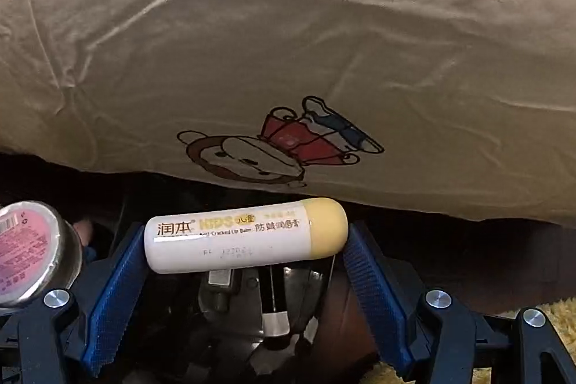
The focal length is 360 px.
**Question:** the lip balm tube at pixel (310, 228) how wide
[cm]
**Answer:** 2.0 cm

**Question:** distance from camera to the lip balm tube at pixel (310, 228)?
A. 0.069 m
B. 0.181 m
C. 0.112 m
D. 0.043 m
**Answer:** C.

